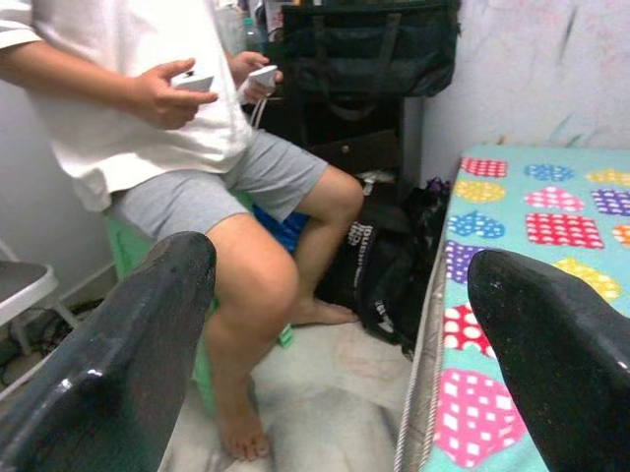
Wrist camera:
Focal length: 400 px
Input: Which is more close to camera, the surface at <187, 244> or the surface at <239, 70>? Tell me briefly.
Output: The surface at <187, 244>, by the look of it.
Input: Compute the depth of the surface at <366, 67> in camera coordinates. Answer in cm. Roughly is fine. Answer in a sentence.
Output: That's 99 centimeters.
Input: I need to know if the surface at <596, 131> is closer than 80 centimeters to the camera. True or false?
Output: False
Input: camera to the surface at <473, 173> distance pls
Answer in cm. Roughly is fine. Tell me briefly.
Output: Maybe 111 centimeters.
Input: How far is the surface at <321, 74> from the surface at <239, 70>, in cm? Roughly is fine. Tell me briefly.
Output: 27 centimeters or so.
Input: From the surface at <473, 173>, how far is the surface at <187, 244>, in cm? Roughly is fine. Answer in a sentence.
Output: My estimate is 113 centimeters.
